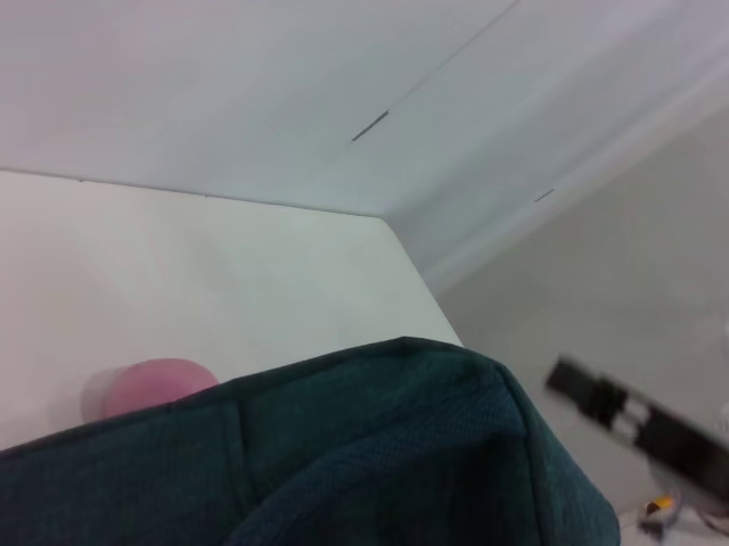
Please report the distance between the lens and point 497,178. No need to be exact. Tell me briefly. Close to 38 inches.
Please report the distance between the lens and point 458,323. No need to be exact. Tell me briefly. Close to 59 inches.
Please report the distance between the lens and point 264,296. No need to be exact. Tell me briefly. Close to 23 inches.
